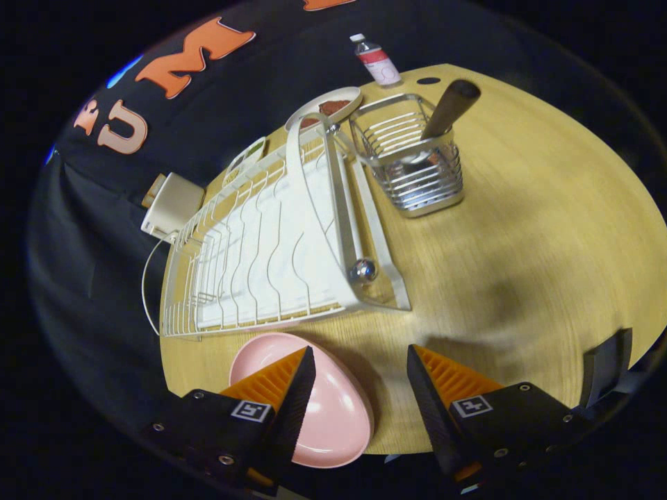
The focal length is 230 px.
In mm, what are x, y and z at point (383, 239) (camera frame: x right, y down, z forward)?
(46, -11, 209)

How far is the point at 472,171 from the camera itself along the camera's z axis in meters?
0.188

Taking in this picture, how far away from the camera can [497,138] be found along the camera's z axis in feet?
0.611

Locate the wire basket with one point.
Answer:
(415,167)

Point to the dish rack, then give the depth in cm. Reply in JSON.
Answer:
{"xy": [273, 243], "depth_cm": 31.2}

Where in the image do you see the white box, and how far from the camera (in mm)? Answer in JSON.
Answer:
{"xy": [172, 203], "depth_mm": 523}

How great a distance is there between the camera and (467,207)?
176 millimetres

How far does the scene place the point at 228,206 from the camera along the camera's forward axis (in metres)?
0.479

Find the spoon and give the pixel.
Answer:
[450, 111]

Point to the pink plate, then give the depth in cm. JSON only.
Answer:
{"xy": [322, 403], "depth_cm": 17.2}

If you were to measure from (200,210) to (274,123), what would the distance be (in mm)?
430

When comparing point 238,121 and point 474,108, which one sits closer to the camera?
point 474,108

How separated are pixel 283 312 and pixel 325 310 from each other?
62mm

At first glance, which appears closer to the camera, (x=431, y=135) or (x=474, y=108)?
(x=431, y=135)

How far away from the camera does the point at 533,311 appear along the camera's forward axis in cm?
11.4

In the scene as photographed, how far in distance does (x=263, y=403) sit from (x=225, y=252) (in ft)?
1.176

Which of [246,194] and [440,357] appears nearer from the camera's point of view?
[440,357]

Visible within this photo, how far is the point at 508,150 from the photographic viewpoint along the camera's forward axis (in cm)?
17.4

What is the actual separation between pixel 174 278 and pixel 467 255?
46.7 cm

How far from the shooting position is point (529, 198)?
0.144 metres

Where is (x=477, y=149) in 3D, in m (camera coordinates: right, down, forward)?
(0.159, -0.134, 0.196)

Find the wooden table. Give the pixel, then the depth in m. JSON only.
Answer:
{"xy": [530, 250], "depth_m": 0.131}

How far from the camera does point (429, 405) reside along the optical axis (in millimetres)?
70
